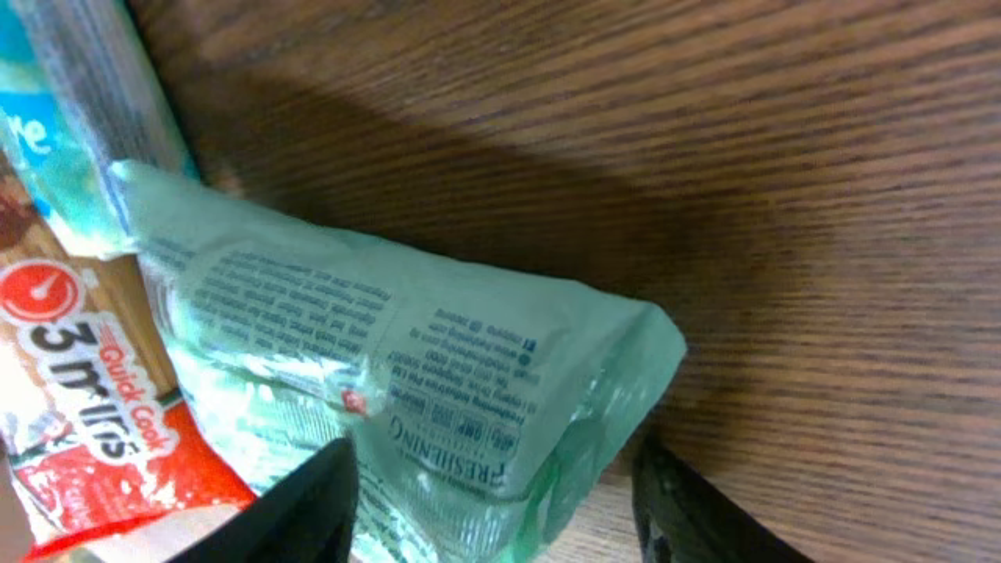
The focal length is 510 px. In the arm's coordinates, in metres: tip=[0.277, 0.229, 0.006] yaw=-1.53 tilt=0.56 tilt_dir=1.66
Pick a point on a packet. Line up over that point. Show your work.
Packet: at (488, 369)
Where the gripper would land: (494, 465)
Offset right in the picture ≈ 0.004 m
Offset up in the picture ≈ 0.029 m
Picture right, in the arm's axes = (cos(yaw), sin(yaw)) = (cos(-1.53), sin(-1.53)) = (0.041, -0.999)
Picture up, in the arm's axes = (-sin(yaw), cos(yaw)) = (0.999, 0.041)
Move = offset right · picture right + offset up · picture up = 0.004 · (0.041, -0.999) + 0.029 · (0.999, 0.041) = (0.029, -0.003) m
Goal = tip + move = (0.277, 0.229) + (0.029, -0.003) = (0.306, 0.226) m
Length of the move = √(0.029² + (-0.003)²) = 0.029 m
Lined up before moving (within 0.02 m)? 0.029 ≥ 0.02, so no
